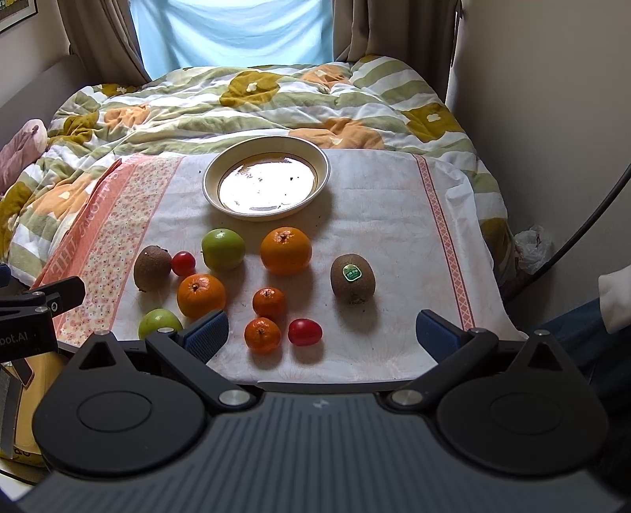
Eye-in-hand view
Is the red tomato @ (305, 332) too wide to fit between gripper fingers that open to 0.05 metres?

No

The empty bowl @ (323, 168) is the target. Does the red tomato @ (305, 332) need to go farther from the camera or closer to it to reach it? Answer with one word.

Farther

Which way does the empty bowl @ (323, 168) have to go in the picture to reach the red tomato @ (305, 332)? Up or down?

Down

In image coordinates, must the sticker move up or down to reach the empty bowl @ (323, 168)?

Up

